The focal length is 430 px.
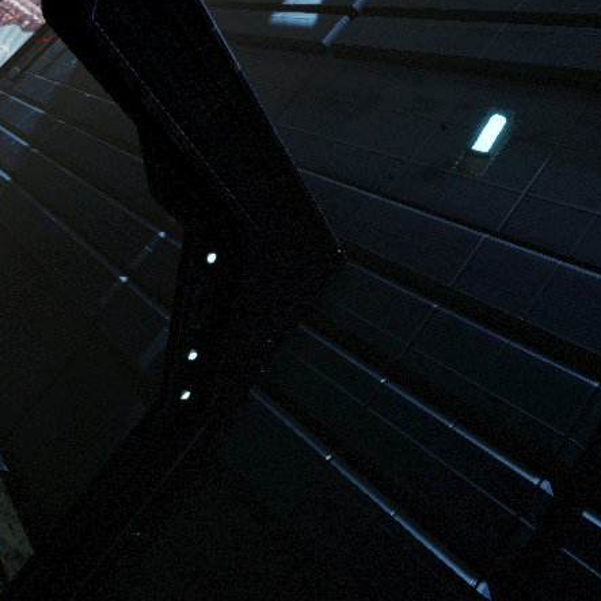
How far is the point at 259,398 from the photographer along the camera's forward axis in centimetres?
482

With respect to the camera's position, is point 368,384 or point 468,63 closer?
point 368,384

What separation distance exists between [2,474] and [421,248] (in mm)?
6290

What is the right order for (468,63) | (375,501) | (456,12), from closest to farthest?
(375,501) → (468,63) → (456,12)

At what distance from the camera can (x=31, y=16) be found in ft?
54.0

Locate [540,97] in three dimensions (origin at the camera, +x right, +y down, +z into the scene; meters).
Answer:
(3.00, -2.54, 5.46)

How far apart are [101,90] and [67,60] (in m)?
3.37

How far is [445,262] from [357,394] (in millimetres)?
1694

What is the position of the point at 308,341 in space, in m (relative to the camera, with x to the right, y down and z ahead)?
(0.09, 0.46, 4.89)

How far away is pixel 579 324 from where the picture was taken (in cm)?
389

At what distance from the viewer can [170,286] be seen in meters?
6.19

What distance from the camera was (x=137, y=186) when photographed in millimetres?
7738

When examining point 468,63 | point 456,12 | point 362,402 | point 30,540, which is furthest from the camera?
point 456,12

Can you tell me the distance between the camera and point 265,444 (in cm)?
452

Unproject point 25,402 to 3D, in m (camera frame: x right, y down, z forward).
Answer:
(-4.22, 1.56, 6.58)

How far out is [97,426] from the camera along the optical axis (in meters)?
5.80

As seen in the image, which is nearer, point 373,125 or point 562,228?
point 562,228

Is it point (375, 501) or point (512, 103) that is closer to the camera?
point (375, 501)

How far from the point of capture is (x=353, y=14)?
7.77 metres

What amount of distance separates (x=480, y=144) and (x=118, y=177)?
20.8ft

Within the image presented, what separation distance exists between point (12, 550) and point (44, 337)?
3319 millimetres

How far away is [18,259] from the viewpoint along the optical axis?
8612 millimetres

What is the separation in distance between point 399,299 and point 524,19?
14.8 ft
